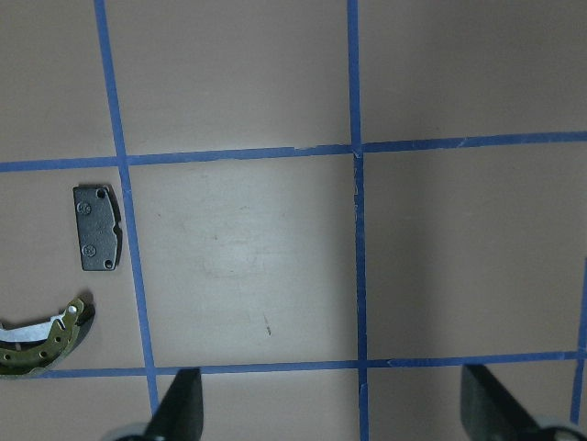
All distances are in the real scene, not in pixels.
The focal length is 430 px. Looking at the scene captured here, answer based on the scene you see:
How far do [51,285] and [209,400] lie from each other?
0.715 feet

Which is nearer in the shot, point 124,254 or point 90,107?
point 90,107

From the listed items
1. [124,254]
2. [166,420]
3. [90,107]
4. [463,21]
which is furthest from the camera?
[124,254]

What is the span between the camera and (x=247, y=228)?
0.448 metres

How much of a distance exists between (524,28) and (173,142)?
0.355m

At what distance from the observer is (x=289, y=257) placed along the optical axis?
0.453m

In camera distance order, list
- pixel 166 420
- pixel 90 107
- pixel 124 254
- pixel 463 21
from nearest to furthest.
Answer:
pixel 166 420 < pixel 463 21 < pixel 90 107 < pixel 124 254

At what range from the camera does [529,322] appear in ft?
1.515

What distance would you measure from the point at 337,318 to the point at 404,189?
156 mm

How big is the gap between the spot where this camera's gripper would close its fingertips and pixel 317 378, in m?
0.344

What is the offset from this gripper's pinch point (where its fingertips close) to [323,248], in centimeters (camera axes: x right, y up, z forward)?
(1.7, 3.0, 29.0)

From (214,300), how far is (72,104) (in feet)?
0.812

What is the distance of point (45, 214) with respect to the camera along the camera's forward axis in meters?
0.450

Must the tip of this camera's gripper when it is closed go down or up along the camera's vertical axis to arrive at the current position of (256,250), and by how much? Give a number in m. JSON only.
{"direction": "up", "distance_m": 0.028}

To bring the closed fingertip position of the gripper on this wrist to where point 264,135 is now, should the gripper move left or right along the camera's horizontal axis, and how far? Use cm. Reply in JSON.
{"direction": "left", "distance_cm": 4.4}

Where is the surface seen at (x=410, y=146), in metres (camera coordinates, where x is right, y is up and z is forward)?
(0.115, 0.076, 0.426)

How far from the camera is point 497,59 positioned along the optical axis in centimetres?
40.6

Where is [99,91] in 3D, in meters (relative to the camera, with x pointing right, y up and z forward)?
(-0.195, 0.130, 0.422)

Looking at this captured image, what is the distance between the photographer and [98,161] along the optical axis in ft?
1.434

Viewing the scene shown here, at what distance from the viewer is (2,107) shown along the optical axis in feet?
1.404

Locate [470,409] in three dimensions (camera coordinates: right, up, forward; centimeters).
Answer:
(5.7, -6.0, 13.7)

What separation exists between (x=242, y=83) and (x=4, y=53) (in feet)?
0.778

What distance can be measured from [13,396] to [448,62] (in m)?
0.605

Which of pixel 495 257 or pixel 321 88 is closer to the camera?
pixel 321 88

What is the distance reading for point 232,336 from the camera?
474 mm

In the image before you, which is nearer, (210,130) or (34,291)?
(210,130)

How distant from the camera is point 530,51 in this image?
1.326 feet
